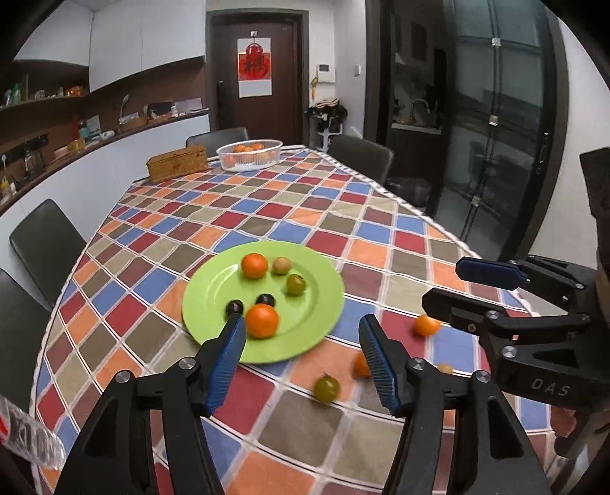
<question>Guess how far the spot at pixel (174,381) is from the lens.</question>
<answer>Around 6.6 centimetres</answer>
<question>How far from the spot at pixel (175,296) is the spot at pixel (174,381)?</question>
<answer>Around 29.3 centimetres</answer>
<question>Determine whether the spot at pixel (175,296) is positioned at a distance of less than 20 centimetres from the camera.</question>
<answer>No</answer>
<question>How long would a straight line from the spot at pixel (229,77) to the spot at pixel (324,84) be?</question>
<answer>Around 94.0 centimetres</answer>
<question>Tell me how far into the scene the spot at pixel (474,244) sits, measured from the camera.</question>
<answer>Around 115.9 centimetres</answer>
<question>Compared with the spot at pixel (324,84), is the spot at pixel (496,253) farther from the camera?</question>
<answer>No</answer>
